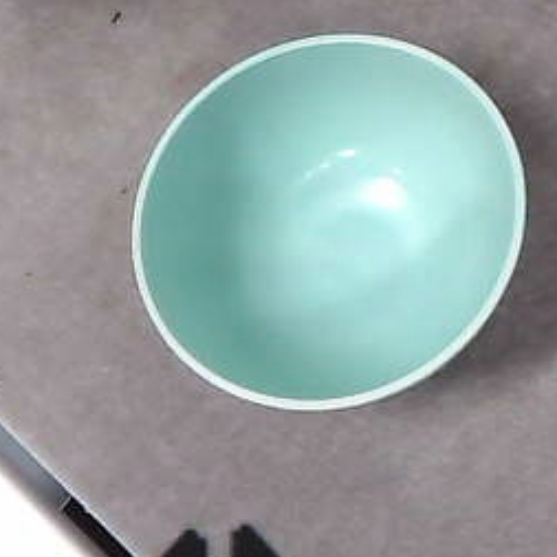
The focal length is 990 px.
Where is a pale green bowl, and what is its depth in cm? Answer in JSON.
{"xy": [331, 214], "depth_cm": 35.2}
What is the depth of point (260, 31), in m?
0.387
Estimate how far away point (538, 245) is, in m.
0.333
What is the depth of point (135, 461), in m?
0.358
